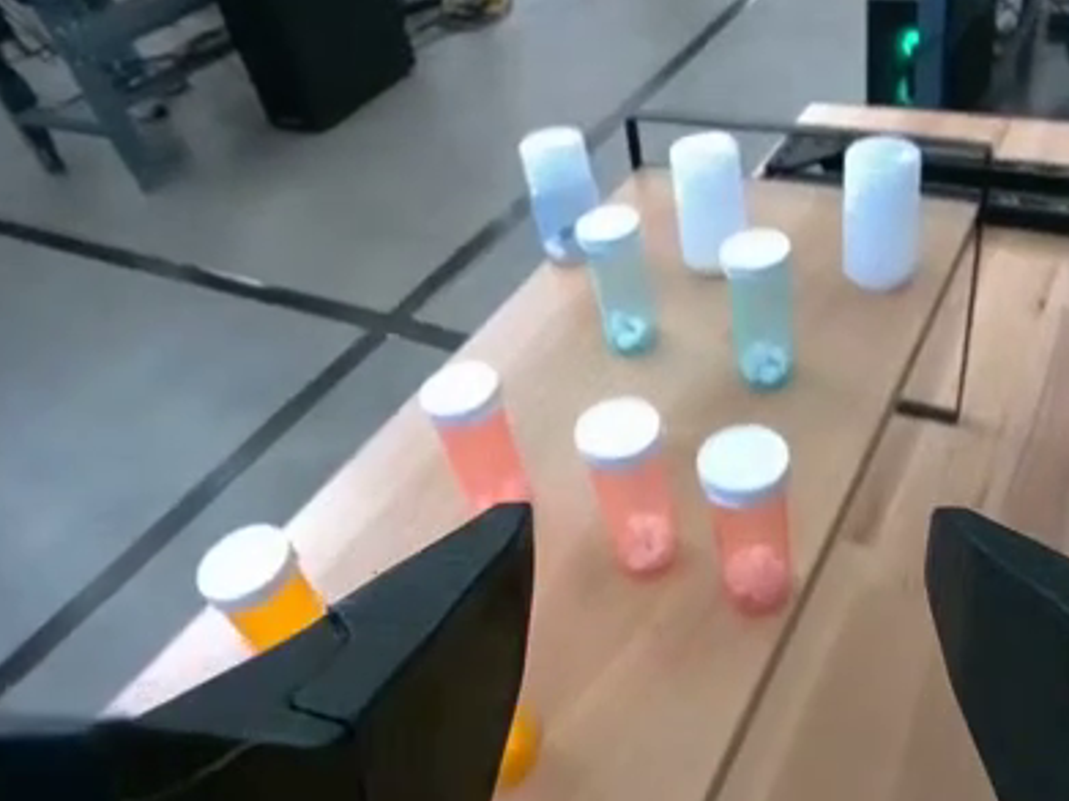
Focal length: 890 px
**If the white cap located at (745,455) were pushed straight toward the white-capped orange pill bottle located at (463,389), which way would it move from the camera's view, right or left?**
left

**Would a coin placed midway between the white-capped orange pill bottle located at (463,389) and the white cap located at (745,455) be on the right of the white cap located at (745,455) in the photo?**
no

